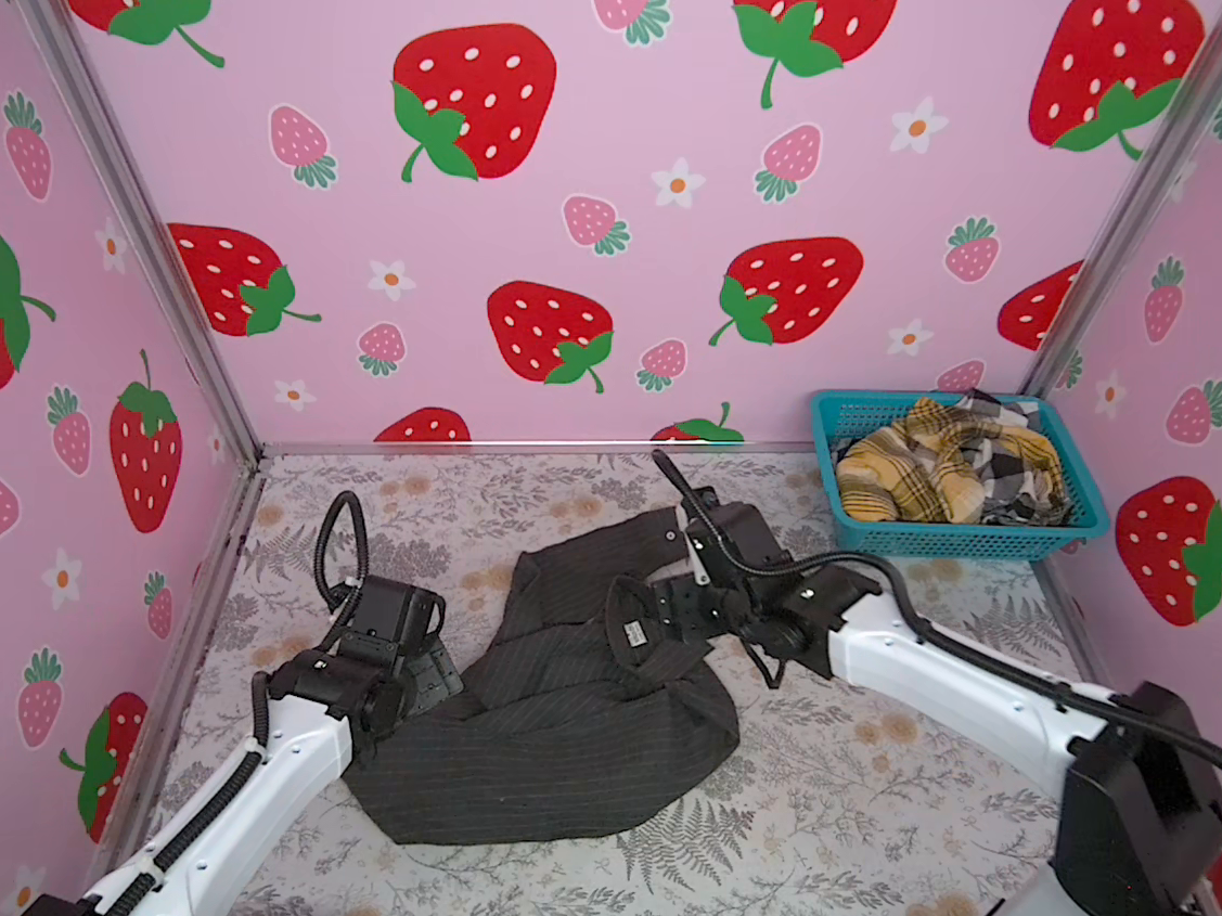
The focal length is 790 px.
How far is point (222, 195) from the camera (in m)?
0.961
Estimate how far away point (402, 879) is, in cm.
83.9
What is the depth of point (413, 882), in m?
0.836
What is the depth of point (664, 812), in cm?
87.8
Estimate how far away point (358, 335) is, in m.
1.116
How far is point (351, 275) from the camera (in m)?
1.048
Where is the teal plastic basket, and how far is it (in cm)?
(837, 414), 117.6 cm
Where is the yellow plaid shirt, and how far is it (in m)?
(874, 472), 1.052 m
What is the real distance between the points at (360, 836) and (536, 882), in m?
0.199
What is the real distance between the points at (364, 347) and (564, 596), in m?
0.458
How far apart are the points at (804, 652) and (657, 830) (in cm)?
35.8
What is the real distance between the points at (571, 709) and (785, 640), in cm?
36.8
